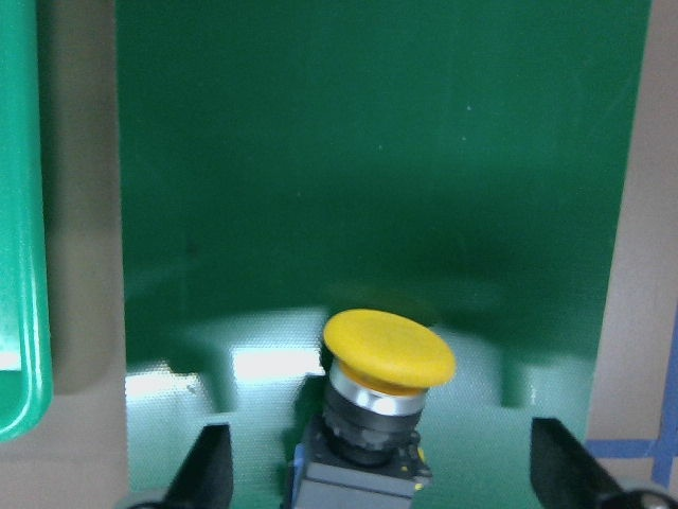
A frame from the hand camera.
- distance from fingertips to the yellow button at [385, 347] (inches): 1.5
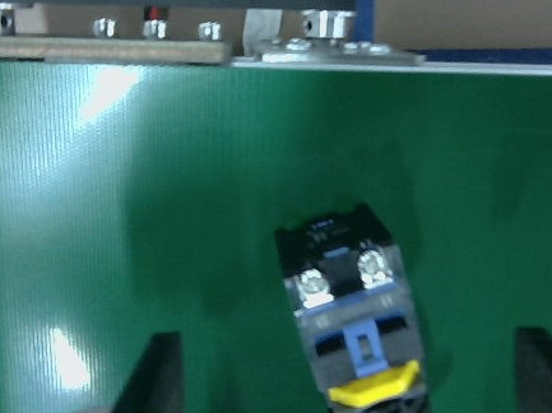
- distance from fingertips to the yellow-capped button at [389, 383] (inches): 0.6
